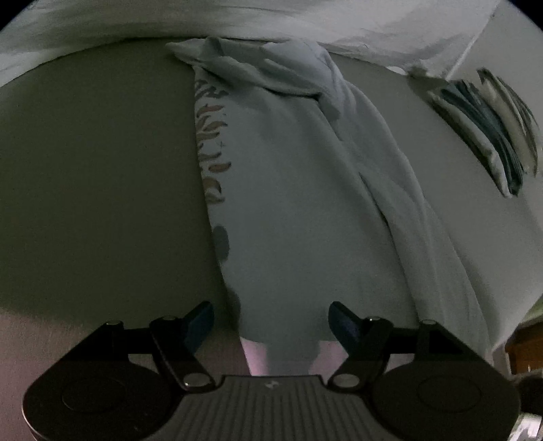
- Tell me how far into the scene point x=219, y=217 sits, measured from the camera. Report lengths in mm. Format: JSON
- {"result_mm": 185}
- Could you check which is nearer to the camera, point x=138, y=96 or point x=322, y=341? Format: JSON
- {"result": "point x=322, y=341"}
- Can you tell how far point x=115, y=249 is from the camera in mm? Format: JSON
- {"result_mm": 169}
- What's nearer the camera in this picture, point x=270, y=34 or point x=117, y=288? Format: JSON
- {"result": "point x=117, y=288"}
